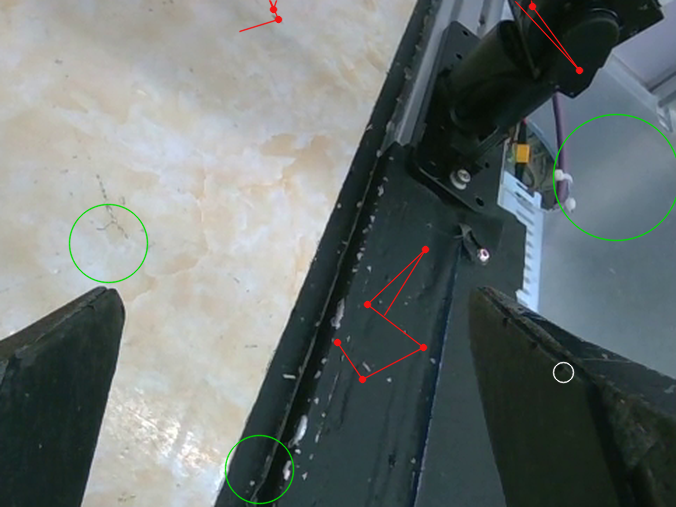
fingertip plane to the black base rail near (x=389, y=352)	7 cm.
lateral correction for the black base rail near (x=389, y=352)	Right: 5 cm.
